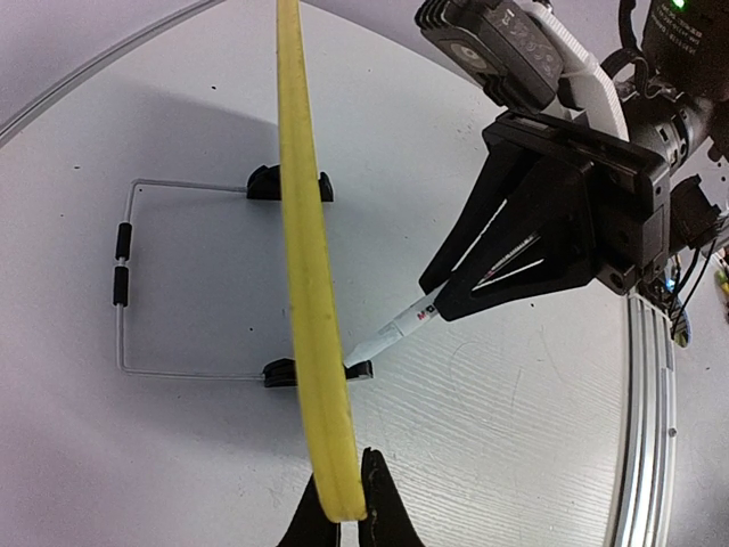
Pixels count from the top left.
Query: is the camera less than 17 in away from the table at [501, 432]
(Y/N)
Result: Y
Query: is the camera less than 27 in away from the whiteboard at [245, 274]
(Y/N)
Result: Y
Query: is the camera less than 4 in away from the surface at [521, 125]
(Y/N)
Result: N
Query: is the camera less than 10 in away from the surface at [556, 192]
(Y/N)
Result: Y
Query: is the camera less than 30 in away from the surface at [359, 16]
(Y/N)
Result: Y
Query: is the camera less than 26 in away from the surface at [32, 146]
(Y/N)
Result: Y
